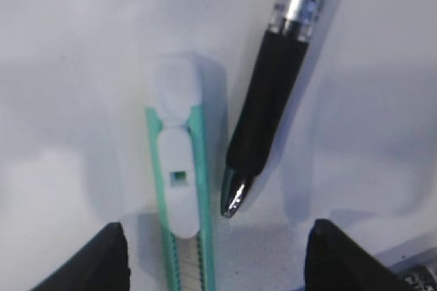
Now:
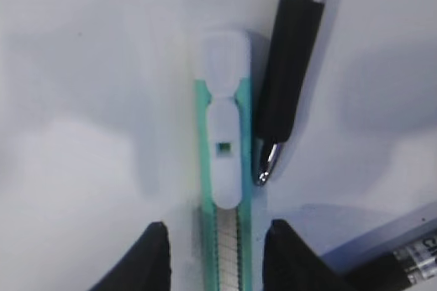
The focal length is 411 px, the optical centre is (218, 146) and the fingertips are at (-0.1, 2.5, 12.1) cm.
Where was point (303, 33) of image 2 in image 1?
[286, 69]
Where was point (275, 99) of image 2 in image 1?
[251, 132]
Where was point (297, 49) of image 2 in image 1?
[278, 85]
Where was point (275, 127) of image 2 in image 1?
[248, 158]
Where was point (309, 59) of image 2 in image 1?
[290, 95]
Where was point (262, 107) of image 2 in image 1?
[237, 139]
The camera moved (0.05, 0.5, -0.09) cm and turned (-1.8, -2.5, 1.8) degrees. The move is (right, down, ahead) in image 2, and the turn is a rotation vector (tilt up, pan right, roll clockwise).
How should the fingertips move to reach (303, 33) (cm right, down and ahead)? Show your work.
In image 1: (286, 69)
Lens distortion: small
Corrected for the turn = (286, 69) rotated by (1.8, 2.5, -1.8) degrees = (302, 52)
Parallax in y = 52 - 33 = 19 px
Pixels from centre = 52 - 146 = -94 px
Depth = (focal length * move down - pixels from centre * move ahead) / parallax = (411 * 0.5 - (-94) * (-0.09)) / 19 = (205.5 - 8.46) / 19 = 197.04 / 19 = 10.4 cm
Right of the camera = (x - centre x) * depth / focal length = (303 - 218) * 10.4 / 411 = 2.2 cm
Down from the camera = (y - centre y) * depth / focal length = (33 - 146) * 10.4 / 411 = -2.9 cm
Offset = (right, down, depth) - fingertips = (2.2, -2.9, 10.4) - (-0.1, 2.5, 12.1) = (2.3, -5.4, -1.7) cm
Between the fingers? no
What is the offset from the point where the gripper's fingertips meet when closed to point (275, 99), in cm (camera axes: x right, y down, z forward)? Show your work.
In image 1: (251, 132)
Lens distortion: small
Corrected for the turn = (251, 132) rotated by (1.8, 2.5, -1.8) degrees = (269, 118)
Parallax in y = 118 - 99 = 19 px
Pixels from centre = 118 - 146 = -28 px
Depth = (focal length * move down - pixels from centre * move ahead) / parallax = (411 * 0.5 - (-28) * (-0.09)) / 19 = (205.5 - 2.52) / 19 = 202.98 / 19 = 10.7 cm
Right of the camera = (x - centre x) * depth / focal length = (275 - 218) * 10.7 / 411 = 1.5 cm
Down from the camera = (y - centre y) * depth / focal length = (99 - 146) * 10.7 / 411 = -1.2 cm
Offset = (right, down, depth) - fingertips = (1.5, -1.2, 10.7) - (-0.1, 2.5, 12.1) = (1.6, -3.7, -1.4) cm
Between the fingers? no
